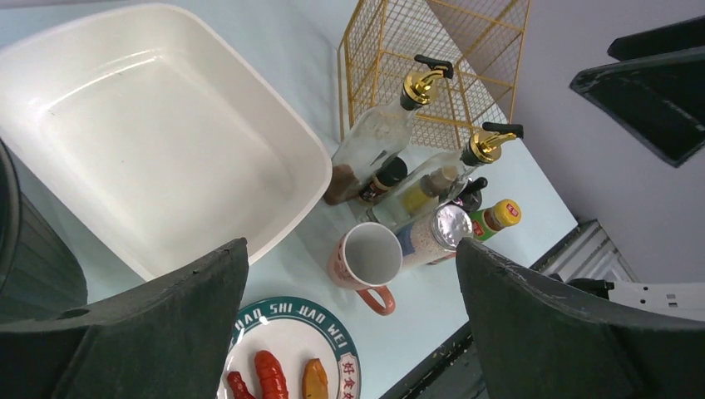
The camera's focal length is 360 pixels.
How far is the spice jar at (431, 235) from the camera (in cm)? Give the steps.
Physical size ≈ 5.9 cm
Edges: (422, 217), (443, 256)
Apparent size = √((443 − 422)² + (256 − 217)²) = 44 px
Depth = focal length × physical size ÷ apparent size = 360 × 5.9 ÷ 44 = 48.3 cm
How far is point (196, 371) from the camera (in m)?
0.100
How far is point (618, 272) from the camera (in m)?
0.761
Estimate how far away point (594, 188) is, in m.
0.771
